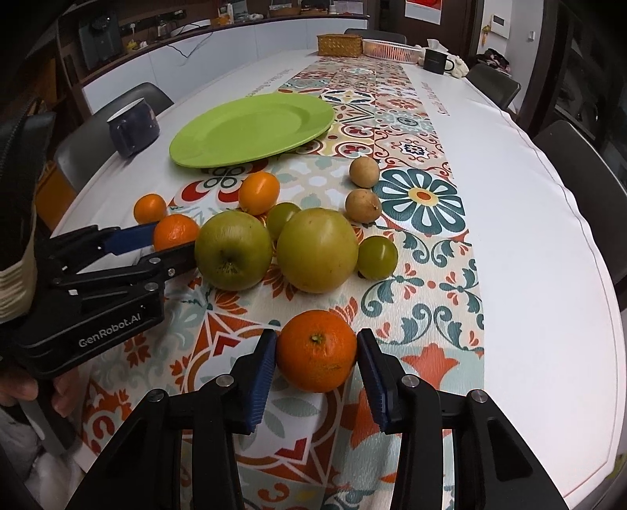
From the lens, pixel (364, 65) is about 21.4 inches away.
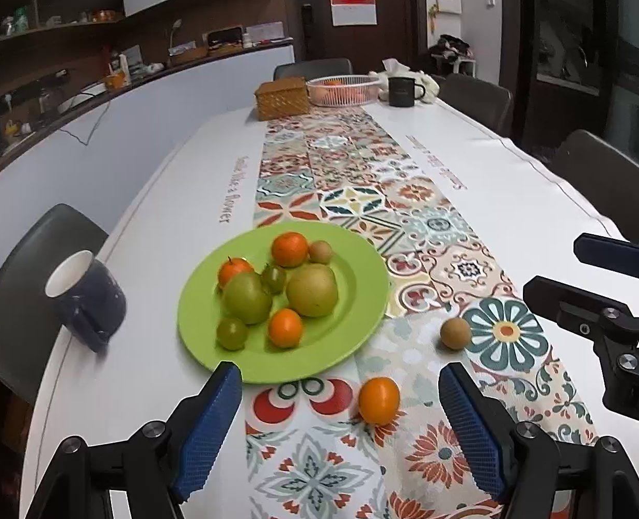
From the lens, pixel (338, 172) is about 21.5 inches away.
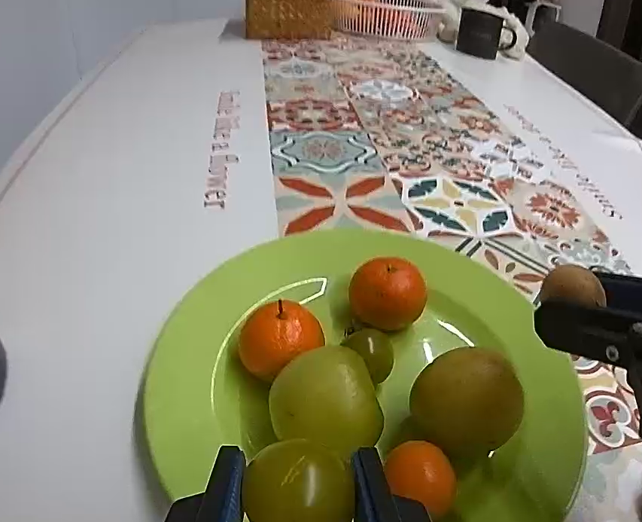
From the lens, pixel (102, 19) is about 61.6 inches away.
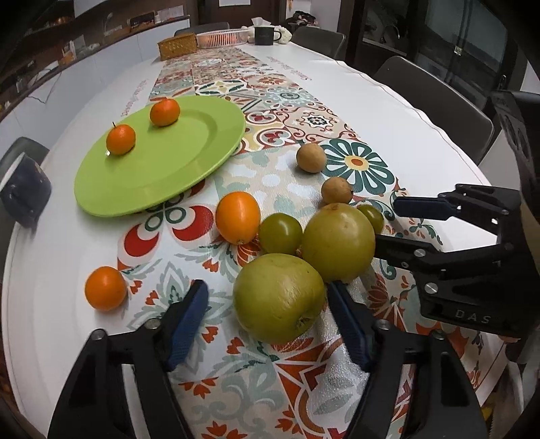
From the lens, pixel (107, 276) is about 4.2 inches away.
